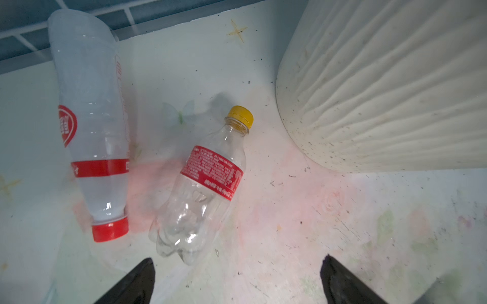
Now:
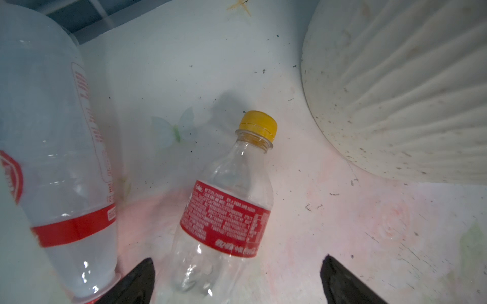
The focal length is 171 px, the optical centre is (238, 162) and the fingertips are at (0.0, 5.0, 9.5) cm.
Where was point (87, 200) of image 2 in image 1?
[112, 150]
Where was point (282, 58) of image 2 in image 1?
[263, 75]
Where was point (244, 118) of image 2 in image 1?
[231, 110]
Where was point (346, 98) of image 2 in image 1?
[298, 105]
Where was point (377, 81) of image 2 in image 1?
[312, 94]
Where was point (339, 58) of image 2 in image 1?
[294, 79]
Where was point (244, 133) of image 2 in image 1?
[230, 120]
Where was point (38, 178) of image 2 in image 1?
[85, 127]
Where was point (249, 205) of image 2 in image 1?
[229, 162]
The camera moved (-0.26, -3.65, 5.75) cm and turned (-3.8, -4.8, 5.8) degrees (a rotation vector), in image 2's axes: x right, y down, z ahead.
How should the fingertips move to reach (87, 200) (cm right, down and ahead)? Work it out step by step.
Same point in image 1: (112, 150)
Lens distortion: small
With the camera's turn undone = (112, 150) rotated by (3.8, 4.8, -5.8) degrees = (131, 151)
Shift in y = 151 − 200 = -49 px
Pixels from centre = 151 − 162 = -11 px
Depth = (focal length × move down − pixels from centre × move ahead) ÷ shift = (171 × (-3.65) − (-11) × 5.75) ÷ (-49) = (-624.15 − (-63.25)) ÷ (-49) = -560.9 ÷ (-49) = 11.4 cm
Right of the camera ≈ -10.1 cm
Down from the camera ≈ 2.3 cm
Offset = (right, down, depth) − fingertips = (-10.1, 2.3, 11.4) − (0.0, 5.0, 9.5) = (-10.1, -2.7, 1.9) cm
Between the fingers? no
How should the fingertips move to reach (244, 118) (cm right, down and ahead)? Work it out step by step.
Same point in image 1: (231, 110)
Lens distortion: small, but non-square pixels can throw off triangulation
Estimated depth ≈ 14.1 cm
Right of the camera ≈ 0.6 cm
Down from the camera ≈ -3.4 cm
Offset = (right, down, depth) − fingertips = (0.6, -3.4, 14.1) − (0.0, 5.0, 9.5) = (0.6, -8.4, 4.6) cm
Between the fingers? no
